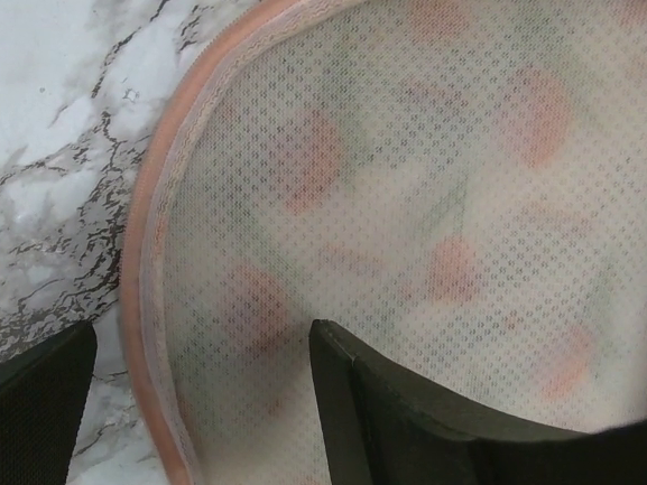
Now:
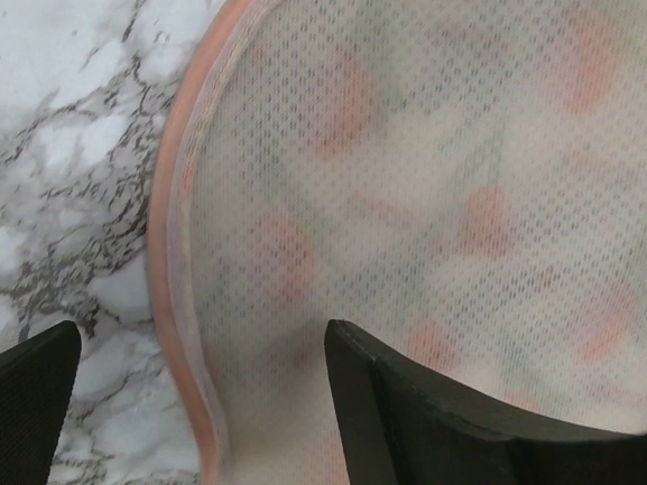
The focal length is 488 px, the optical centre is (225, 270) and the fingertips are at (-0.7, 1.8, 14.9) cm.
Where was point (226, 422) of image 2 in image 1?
[202, 473]
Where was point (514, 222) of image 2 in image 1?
[478, 269]
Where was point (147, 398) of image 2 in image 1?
[122, 450]
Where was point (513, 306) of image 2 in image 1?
[479, 348]
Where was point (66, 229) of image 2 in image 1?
[37, 284]
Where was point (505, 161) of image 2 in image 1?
[468, 212]
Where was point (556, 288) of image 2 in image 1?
[520, 330]
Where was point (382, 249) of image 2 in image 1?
[354, 297]
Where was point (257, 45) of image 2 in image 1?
[226, 103]
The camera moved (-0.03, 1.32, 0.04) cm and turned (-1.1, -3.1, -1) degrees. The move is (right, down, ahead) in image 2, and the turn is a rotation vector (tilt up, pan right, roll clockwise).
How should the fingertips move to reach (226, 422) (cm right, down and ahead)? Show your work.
Same point in image 1: (202, 473)
Lens distortion: small
With the camera's turn undone = (202, 473) rotated by (1.1, 3.1, 1) degrees = (225, 462)
Disparity in y = 462 - 422 = 40 px
Pixels from centre = 462 - 270 = 192 px
Depth = (focal length × move down - pixels from centre × move ahead) / disparity = (488 × 1.32 - 192 × 0.04) / 40 = (644.16 - 7.68) / 40 = 636.48 / 40 = 15.9 cm
Right of the camera = (x - centre x) × depth / focal length = (226 - 225) × 15.9 / 488 = 0.0 cm
Down from the camera = (y - centre y) × depth / focal length = (422 - 270) × 15.9 / 488 = 5.0 cm
Offset = (right, down, depth) - fingertips = (0.0, 5.0, 15.9) - (-0.7, 1.8, 14.9) = (0.7, 3.2, 1.0) cm
Would the fingertips close on that exact spot? no
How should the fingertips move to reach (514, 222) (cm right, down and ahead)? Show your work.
Same point in image 1: (478, 269)
Lens distortion: small
With the camera's turn undone = (478, 269) rotated by (1.1, 3.1, 1) degrees = (513, 264)
Disparity in y = 264 - 222 = 42 px
Pixels from centre = 264 - 270 = -6 px
Depth = (focal length × move down - pixels from centre × move ahead) / disparity = (488 × 1.32 - (-6) × 0.04) / 42 = (644.16 - (-0.24)) / 42 = 644.4 / 42 = 15.3 cm
Right of the camera = (x - centre x) × depth / focal length = (514 - 225) × 15.3 / 488 = 9.1 cm
Down from the camera = (y - centre y) × depth / focal length = (222 - 270) × 15.3 / 488 = -1.5 cm
Offset = (right, down, depth) - fingertips = (9.1, -1.5, 15.3) - (-0.7, 1.8, 14.9) = (9.8, -3.3, 0.4) cm
Would the fingertips close on that exact spot? no
